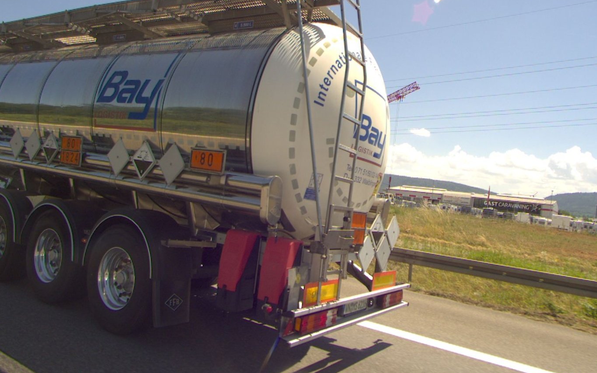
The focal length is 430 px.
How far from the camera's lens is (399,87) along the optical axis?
312 cm

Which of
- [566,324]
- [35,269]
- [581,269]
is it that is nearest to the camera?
[35,269]

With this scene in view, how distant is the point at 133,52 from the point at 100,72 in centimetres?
97

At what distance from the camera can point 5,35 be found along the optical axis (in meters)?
7.68

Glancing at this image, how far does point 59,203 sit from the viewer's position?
5497 mm

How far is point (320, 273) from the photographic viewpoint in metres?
3.37

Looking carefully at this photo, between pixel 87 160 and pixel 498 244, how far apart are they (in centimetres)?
1475

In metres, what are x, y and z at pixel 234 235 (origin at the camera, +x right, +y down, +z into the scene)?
(-0.70, 0.53, 4.87)

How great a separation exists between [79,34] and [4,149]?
192 centimetres

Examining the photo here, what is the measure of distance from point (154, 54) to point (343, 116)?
137 inches

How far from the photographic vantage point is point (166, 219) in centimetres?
569

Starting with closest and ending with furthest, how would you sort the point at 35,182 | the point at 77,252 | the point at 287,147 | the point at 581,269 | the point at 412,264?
the point at 412,264 < the point at 287,147 < the point at 77,252 < the point at 35,182 < the point at 581,269

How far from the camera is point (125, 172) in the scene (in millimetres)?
4578

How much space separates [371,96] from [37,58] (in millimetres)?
6573

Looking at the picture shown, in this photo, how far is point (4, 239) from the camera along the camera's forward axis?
258 inches

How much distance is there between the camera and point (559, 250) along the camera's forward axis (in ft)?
54.3

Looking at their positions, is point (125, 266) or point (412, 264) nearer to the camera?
point (412, 264)

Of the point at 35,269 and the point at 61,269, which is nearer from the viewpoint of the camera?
the point at 61,269

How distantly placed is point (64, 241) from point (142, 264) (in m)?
1.24

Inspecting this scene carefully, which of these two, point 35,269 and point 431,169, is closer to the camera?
point 431,169

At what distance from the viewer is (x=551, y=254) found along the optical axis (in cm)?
1486

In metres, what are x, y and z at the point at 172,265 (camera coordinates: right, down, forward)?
(-1.09, 0.66, 3.84)

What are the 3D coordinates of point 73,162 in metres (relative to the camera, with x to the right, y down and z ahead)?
(-2.46, -0.25, 4.97)
